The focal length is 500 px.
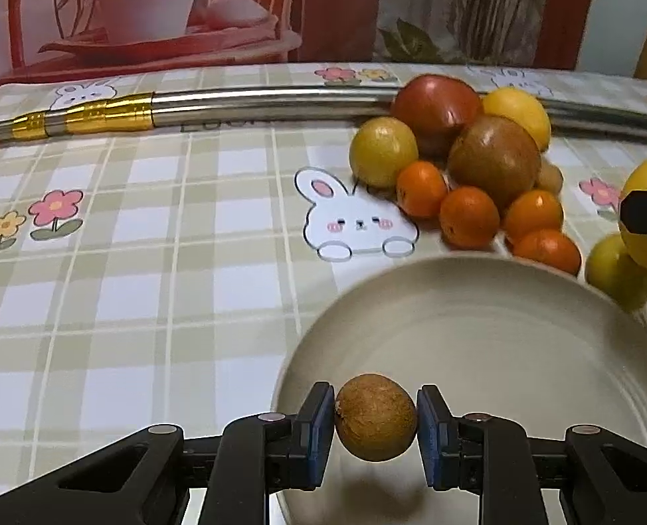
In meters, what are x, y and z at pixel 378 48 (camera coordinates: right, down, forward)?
(0.074, -0.312, 0.673)

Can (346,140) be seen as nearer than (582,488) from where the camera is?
No

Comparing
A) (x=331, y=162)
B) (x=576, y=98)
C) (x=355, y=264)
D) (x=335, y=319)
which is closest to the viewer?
(x=335, y=319)

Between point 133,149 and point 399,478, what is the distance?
0.293 meters

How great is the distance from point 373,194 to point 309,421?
0.725 feet

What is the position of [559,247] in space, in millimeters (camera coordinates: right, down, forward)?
(121, -8, 236)

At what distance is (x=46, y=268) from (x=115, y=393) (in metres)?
0.101

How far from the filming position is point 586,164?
0.363m

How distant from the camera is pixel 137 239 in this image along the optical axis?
0.276 m

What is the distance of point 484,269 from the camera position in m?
0.236

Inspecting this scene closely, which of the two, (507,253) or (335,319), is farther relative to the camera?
(507,253)

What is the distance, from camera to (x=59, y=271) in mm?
254

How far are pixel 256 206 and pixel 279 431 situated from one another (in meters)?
0.209

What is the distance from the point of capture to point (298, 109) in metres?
0.369

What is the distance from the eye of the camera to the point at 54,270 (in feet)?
0.835

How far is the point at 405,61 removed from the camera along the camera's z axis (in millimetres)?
694

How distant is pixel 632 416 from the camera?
192 millimetres

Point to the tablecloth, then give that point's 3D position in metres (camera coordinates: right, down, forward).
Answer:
(116, 293), at (-0.109, 0.016, 0.245)
